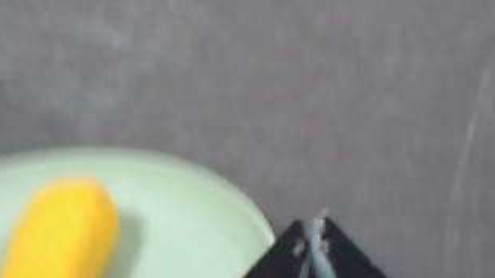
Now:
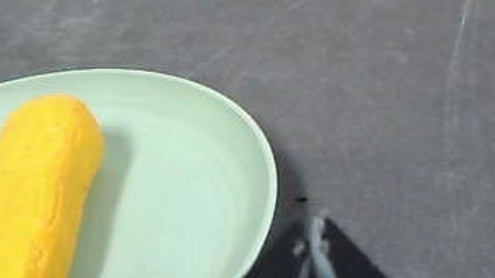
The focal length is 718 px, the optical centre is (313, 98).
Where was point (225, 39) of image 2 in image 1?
[241, 130]
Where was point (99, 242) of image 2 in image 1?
out of view
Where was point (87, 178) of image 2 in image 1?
[100, 261]
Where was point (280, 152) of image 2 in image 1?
hidden
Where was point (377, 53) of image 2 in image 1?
[385, 160]
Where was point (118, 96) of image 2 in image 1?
[136, 180]
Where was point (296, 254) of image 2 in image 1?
on the gripper
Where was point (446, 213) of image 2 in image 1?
out of view
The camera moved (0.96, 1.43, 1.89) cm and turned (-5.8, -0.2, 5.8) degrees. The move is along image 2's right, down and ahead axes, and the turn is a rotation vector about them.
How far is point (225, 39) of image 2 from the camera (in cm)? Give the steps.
In image 1: (241, 130)
Lens distortion: small
Without the rotation = (241, 130) rotated by (5.8, 0.2, -5.8) degrees = (243, 64)
Disparity in y = 64 - 39 = 25 px
Pixels from centre = 64 - 98 = -34 px
Depth = (focal length * move down - pixels from centre * move ahead) / disparity = (718 * 1.43 - (-34) * 1.89) / 25 = (1026.74 - (-64.26)) / 25 = 1091 / 25 = 43.6 cm
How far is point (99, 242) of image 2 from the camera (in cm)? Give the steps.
In image 1: out of view, so can't triangulate
Estimated depth ~ 29.4 cm
